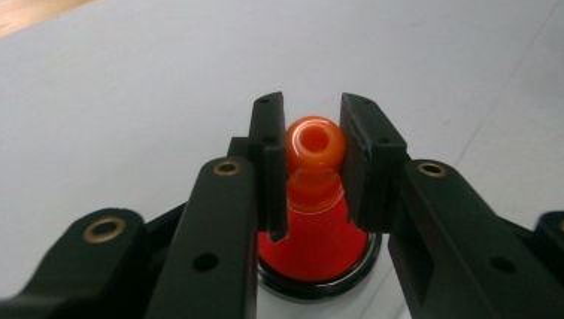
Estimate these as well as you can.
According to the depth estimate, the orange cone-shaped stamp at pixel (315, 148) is 101mm from the camera.
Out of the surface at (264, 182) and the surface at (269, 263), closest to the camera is the surface at (264, 182).
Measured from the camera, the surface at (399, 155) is 77mm away.
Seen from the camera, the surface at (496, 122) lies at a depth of 207mm.
